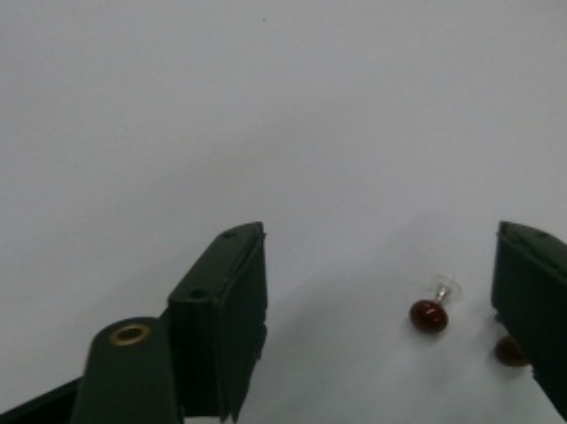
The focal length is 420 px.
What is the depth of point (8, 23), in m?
0.205
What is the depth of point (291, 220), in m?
0.151
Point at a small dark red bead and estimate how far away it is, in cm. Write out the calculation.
Location: (426, 312)
Edge pixels: (411, 316), (447, 316)
Span in pixels = 447 - 411 = 36 px
Real span ≈ 1.1 cm
Distance from the camera = focal length * real span / span in pixels = 420 * 1.1 / 36 = 12.8 cm
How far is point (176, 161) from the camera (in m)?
0.164
